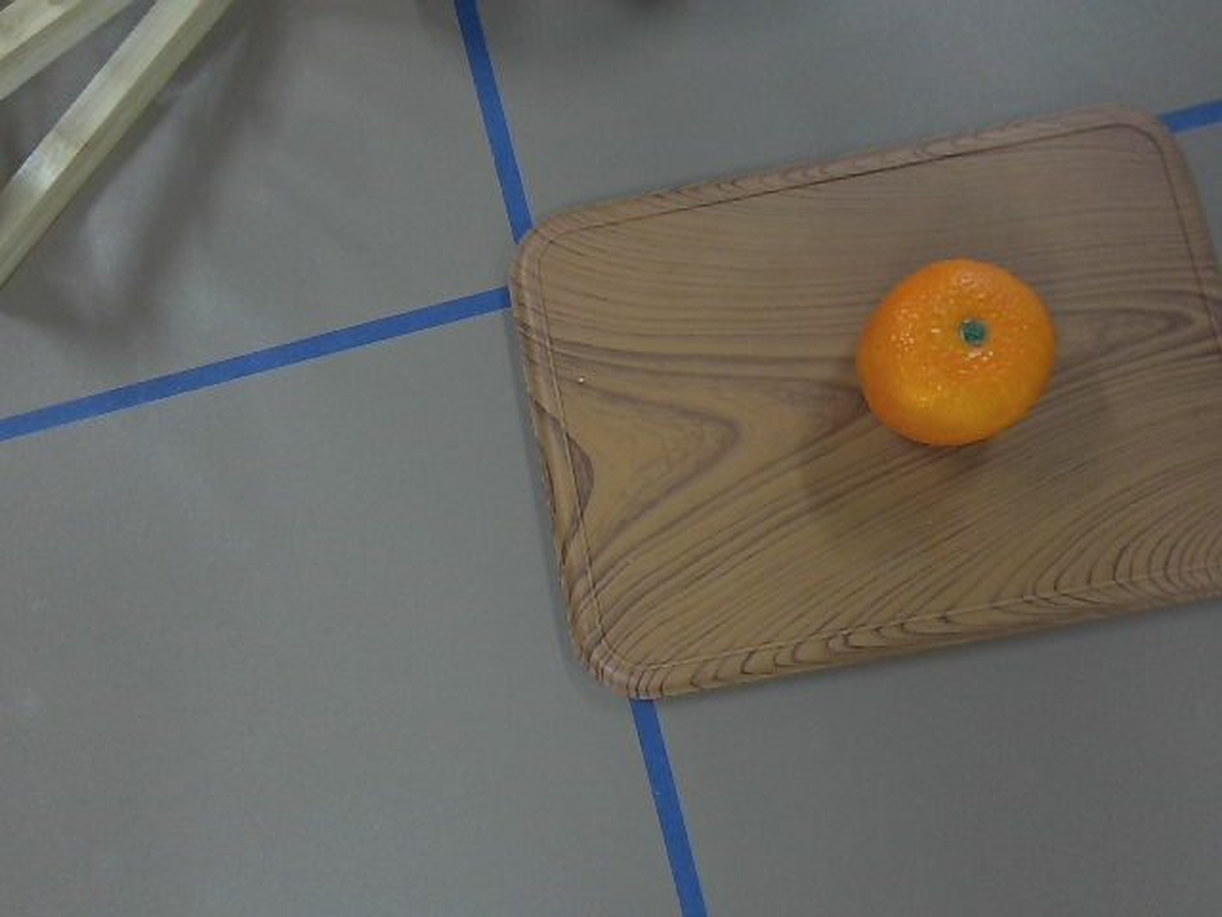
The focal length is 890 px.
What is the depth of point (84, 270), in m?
0.417
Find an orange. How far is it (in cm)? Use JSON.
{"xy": [957, 344], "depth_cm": 32.6}
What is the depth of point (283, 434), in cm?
40.1
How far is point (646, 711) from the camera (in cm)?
37.5
